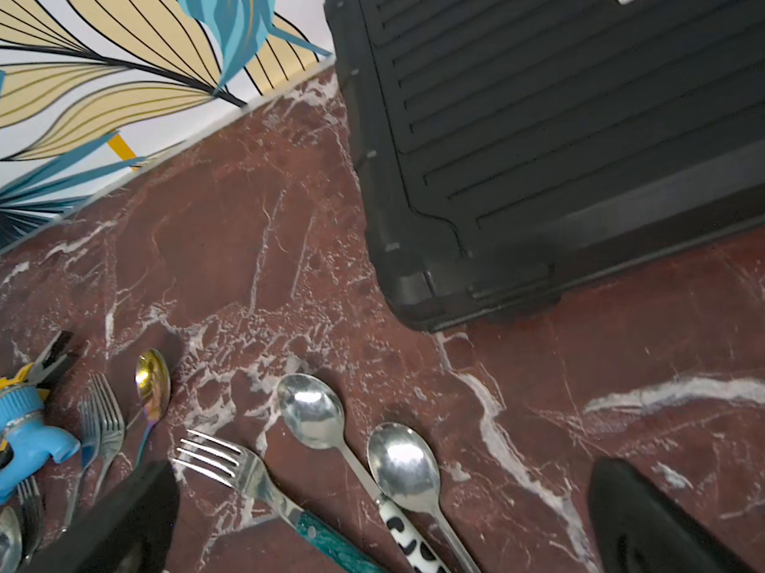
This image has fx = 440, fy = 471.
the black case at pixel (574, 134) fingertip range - 177mm
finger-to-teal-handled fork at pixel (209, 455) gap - 290mm
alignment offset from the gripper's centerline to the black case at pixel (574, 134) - 93mm right, then 31mm up
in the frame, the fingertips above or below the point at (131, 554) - above
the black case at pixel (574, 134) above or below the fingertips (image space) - above
